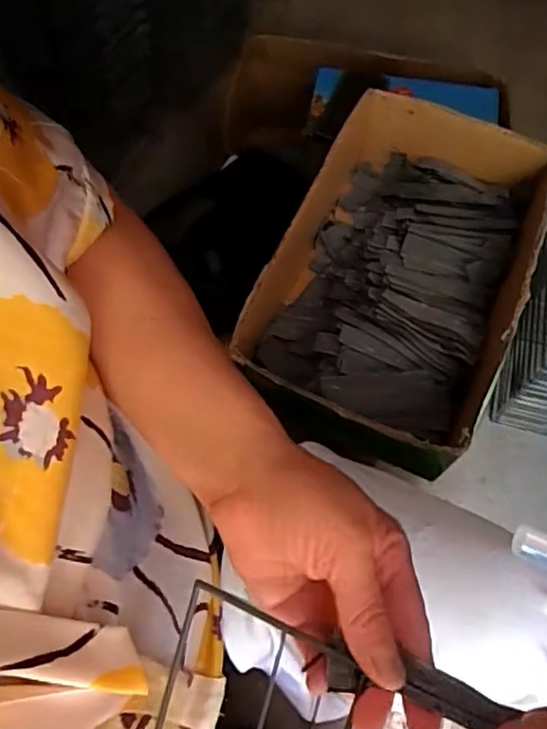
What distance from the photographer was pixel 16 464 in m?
0.270

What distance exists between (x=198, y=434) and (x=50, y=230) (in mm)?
129

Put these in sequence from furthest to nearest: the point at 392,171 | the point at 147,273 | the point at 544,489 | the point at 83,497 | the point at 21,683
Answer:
1. the point at 544,489
2. the point at 392,171
3. the point at 147,273
4. the point at 83,497
5. the point at 21,683

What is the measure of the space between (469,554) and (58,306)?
314 mm

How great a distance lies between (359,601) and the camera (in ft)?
0.912

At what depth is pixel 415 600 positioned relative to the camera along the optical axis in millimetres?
298

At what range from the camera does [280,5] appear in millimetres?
1343

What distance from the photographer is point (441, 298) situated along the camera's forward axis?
2.185 ft

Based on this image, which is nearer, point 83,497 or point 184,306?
point 83,497

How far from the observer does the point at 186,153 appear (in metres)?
1.135

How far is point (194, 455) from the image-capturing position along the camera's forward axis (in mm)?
322

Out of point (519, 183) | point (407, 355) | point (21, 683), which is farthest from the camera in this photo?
point (519, 183)

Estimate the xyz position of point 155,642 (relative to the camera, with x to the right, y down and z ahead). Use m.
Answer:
(-0.068, 0.161, 0.373)

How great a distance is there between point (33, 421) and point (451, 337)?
17.78 inches

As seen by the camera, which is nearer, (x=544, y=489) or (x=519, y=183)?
(x=519, y=183)

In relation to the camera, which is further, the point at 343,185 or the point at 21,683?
the point at 343,185

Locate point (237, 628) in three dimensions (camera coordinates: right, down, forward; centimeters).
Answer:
(-2.4, 18.0, 43.3)

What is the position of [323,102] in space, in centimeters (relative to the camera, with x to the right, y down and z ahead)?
(7.7, -40.4, 89.9)

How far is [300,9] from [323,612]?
4.825 ft

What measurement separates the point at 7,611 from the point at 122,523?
0.097m

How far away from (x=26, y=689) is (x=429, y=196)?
626mm

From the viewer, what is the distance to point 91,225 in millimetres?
353

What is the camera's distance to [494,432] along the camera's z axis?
933 millimetres
